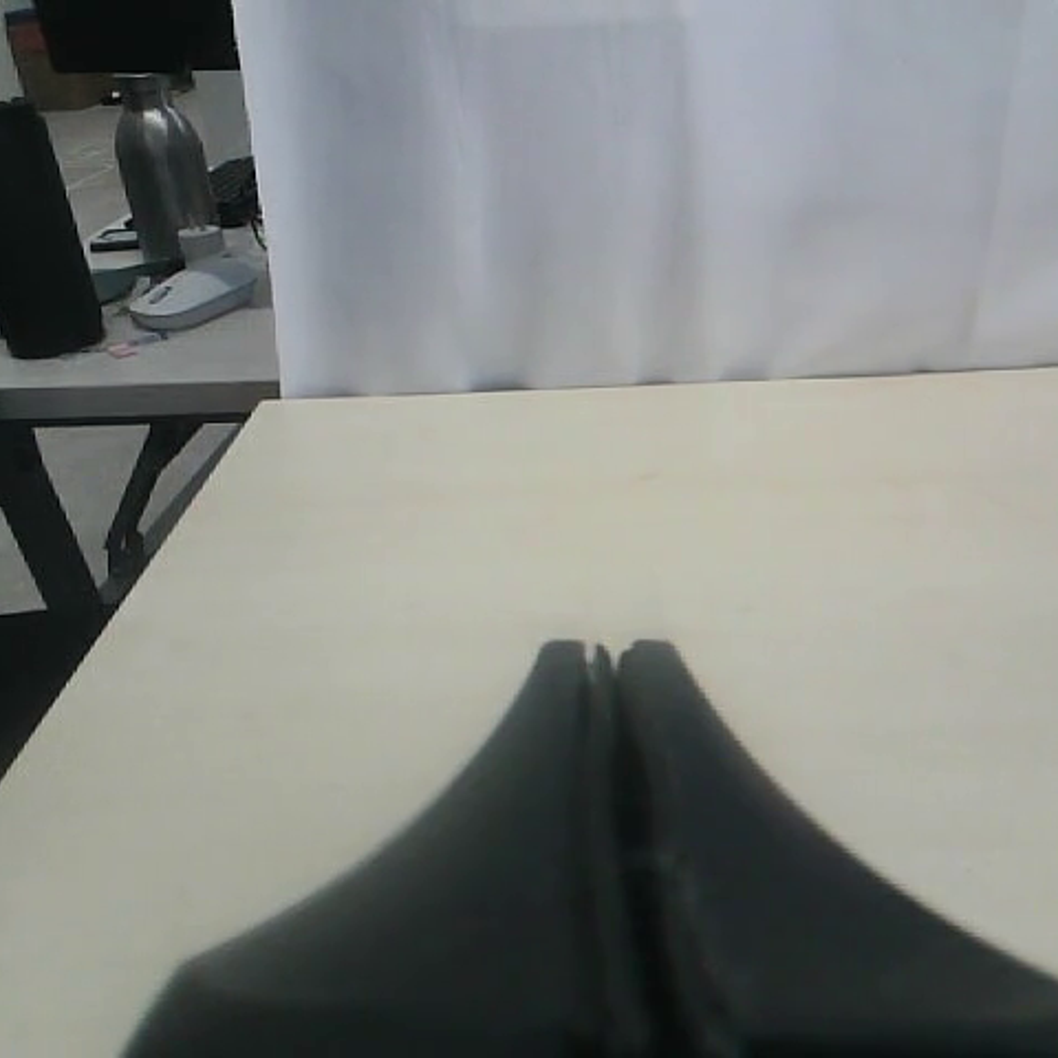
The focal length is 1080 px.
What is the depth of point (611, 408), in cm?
65.6
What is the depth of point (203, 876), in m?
0.355
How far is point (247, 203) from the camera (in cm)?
104.2
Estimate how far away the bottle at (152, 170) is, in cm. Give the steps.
Actual size ≈ 6.4 cm
Edges: (123, 177), (202, 159)
Size in the image = √((202 − 123)² + (177 − 159)²) = 81 px
Distance = focal length × actual size / size in the image = 1080 × 6.4 / 81 = 85.3 cm
